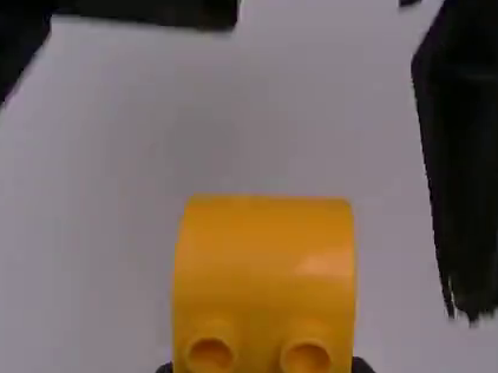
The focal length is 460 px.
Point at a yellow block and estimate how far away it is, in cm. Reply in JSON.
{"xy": [264, 267], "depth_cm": 8.0}
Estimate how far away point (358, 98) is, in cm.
34.8
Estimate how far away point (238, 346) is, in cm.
7.9
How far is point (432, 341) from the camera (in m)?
0.276
